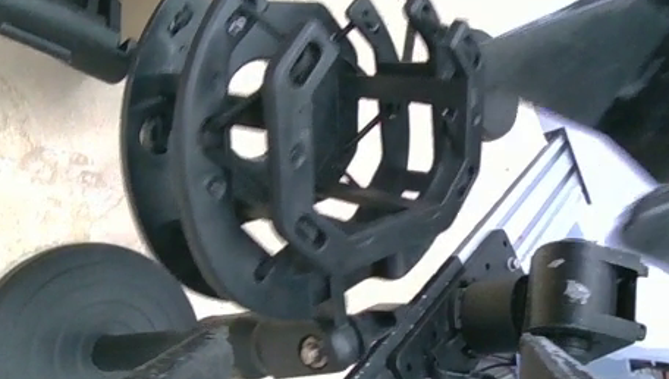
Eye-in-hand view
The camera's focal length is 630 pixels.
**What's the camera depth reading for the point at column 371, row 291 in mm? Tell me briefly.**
The point at column 371, row 291 is at a depth of 467 mm.

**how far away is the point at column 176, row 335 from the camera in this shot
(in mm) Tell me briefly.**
In camera coordinates, the point at column 176, row 335 has a depth of 299 mm.

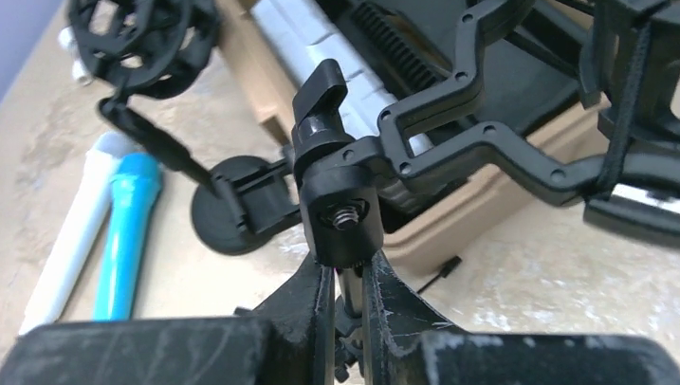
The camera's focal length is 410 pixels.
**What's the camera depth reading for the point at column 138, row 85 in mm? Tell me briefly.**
The point at column 138, row 85 is at a depth of 266 mm.

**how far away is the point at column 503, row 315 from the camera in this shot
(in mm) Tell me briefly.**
In camera coordinates, the point at column 503, row 315 has a depth of 336 mm.

